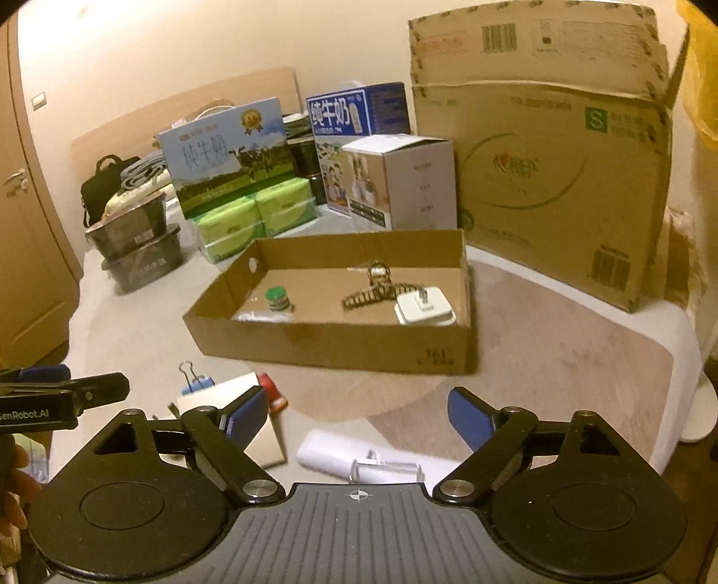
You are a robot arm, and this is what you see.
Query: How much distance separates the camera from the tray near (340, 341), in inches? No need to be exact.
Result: 13 in
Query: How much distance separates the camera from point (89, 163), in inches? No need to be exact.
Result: 45 in
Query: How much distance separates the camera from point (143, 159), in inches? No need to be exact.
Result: 42 in
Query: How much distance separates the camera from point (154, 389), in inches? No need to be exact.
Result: 15 in
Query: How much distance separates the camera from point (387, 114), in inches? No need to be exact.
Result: 20 in
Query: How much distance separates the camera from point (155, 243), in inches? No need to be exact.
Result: 24 in
